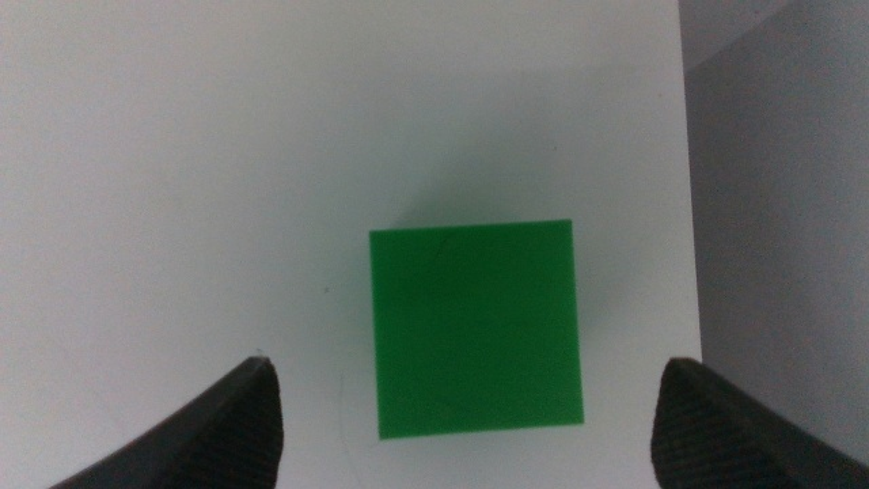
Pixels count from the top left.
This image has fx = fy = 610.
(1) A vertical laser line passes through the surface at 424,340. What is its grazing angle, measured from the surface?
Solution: 89°
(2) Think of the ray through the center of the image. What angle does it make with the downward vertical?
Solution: 4°
